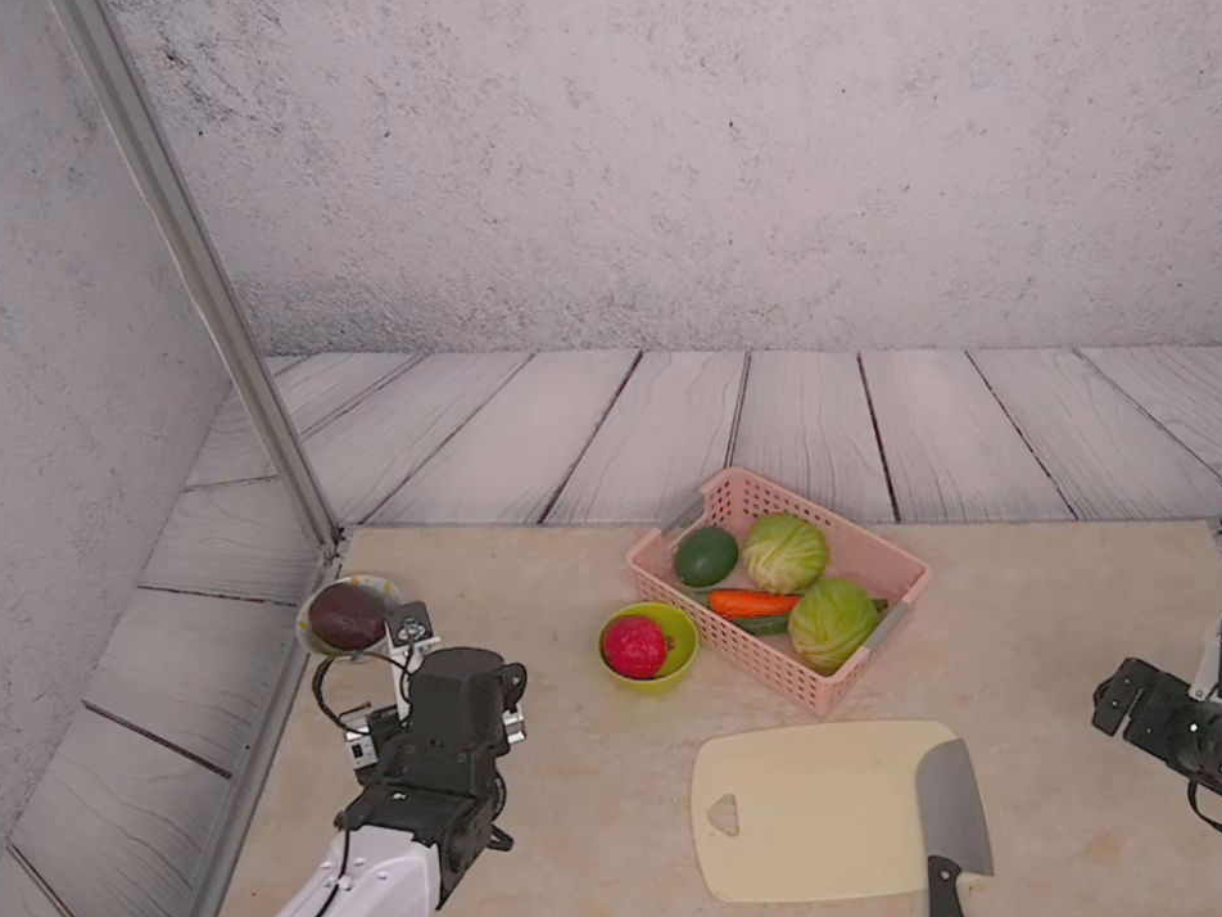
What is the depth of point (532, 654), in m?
1.119
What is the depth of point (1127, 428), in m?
1.161
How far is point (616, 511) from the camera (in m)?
1.253
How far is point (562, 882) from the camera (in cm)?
93.3
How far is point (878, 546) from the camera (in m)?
1.115
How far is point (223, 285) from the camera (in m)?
0.998
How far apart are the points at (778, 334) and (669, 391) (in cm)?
14.3
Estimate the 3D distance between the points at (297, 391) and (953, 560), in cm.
80.5
